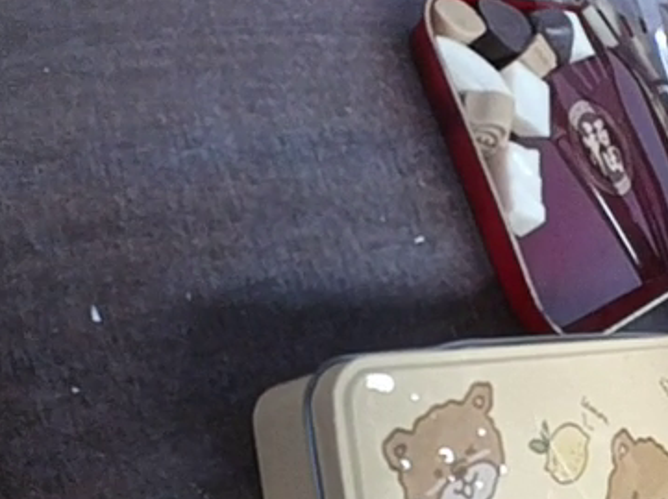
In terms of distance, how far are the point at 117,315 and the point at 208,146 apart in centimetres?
6.2

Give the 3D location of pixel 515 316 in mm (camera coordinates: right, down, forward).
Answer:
(74, 27, 244)

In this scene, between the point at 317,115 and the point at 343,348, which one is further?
the point at 317,115

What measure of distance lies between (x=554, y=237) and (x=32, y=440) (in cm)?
22.4

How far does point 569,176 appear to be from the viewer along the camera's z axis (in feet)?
0.946

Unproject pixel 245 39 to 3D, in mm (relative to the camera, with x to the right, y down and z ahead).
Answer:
(-34, -76, 218)

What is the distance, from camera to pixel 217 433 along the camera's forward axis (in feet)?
0.568

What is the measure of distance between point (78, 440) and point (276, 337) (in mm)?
68

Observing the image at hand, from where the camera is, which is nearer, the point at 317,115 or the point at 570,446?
the point at 570,446

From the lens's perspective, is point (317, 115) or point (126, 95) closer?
point (126, 95)

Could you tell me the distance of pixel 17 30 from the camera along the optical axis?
0.176m

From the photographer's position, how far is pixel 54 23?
0.183 metres

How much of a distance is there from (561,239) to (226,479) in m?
0.184

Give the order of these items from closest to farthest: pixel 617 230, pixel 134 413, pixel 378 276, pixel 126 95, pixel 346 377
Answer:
pixel 346 377 → pixel 134 413 → pixel 126 95 → pixel 378 276 → pixel 617 230

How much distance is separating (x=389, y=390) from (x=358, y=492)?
2.5 centimetres

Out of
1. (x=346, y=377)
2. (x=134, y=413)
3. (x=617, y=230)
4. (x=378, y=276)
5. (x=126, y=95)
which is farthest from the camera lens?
(x=617, y=230)

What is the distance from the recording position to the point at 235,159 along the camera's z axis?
0.203m

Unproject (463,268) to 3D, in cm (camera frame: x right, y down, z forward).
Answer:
(5.0, 0.7, 23.9)

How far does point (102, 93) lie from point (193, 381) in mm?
93

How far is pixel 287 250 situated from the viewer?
0.203 metres

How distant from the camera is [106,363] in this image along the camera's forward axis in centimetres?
16.4

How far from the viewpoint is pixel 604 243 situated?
288 millimetres

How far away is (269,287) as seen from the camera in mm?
195
